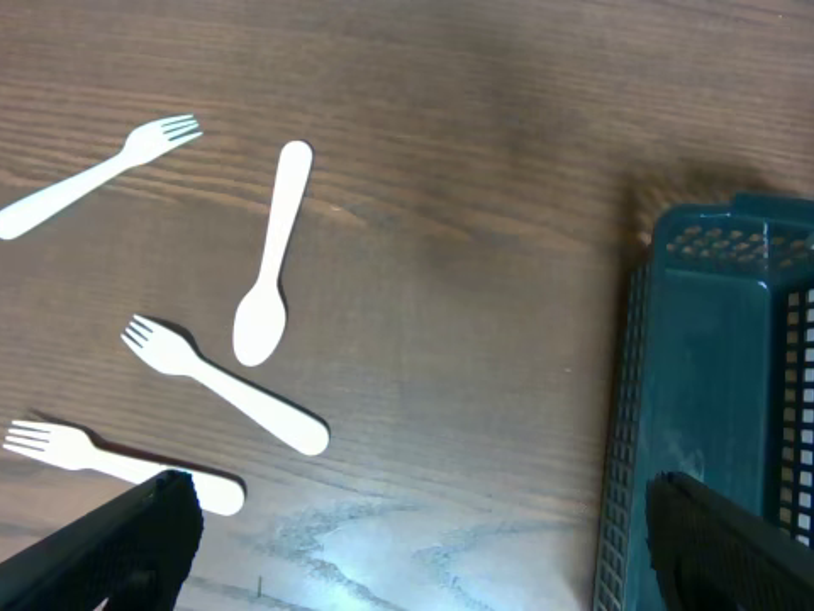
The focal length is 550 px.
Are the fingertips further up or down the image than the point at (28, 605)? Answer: In the image, the fingertips appear further up.
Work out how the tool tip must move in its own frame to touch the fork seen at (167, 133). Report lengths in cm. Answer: The fork seen at (167, 133) is 17.9 centimeters left, 1.0 centimeters up and 34.1 centimeters forward.
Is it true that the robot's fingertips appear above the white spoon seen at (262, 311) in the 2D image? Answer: No.
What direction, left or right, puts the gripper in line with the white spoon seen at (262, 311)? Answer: Going by the photo, left.
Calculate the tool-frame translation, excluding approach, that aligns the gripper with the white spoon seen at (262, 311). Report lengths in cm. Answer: To center the white spoon seen at (262, 311) on the tool axis, the gripper moves 10.4 centimeters left and 9.7 centimeters down.
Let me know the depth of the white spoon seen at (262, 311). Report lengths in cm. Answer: Approximately 37.8 centimeters.
